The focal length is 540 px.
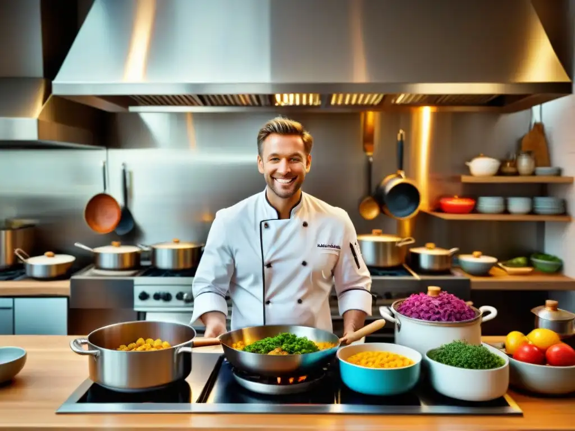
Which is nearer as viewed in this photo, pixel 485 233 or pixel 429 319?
pixel 429 319

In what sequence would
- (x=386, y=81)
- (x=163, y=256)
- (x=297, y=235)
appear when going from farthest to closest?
(x=163, y=256)
(x=386, y=81)
(x=297, y=235)

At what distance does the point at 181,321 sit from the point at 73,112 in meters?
1.51

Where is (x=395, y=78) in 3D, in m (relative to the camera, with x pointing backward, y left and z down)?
(-2.85, -0.57, -0.73)

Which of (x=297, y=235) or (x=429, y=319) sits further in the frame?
(x=297, y=235)

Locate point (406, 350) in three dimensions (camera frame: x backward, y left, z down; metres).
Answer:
(-1.64, -0.37, 0.41)

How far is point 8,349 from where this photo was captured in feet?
5.95

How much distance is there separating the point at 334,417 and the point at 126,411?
1.85 feet

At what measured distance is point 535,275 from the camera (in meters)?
3.49

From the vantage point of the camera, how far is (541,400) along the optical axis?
1.57 m

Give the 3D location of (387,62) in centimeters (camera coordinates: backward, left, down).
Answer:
(-289, -54, -82)

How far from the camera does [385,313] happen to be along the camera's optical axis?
183 cm

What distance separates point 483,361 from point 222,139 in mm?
2781

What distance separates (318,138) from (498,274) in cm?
154

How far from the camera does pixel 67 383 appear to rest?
170 cm

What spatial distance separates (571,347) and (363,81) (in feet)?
5.55

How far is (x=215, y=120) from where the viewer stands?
390cm

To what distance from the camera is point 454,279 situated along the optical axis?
328cm

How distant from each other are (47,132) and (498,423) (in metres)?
2.76

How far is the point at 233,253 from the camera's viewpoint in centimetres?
241

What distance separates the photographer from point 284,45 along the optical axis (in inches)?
116

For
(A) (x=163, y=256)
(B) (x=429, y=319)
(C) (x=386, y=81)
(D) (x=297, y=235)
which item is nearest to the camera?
(B) (x=429, y=319)

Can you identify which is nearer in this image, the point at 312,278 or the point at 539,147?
the point at 312,278
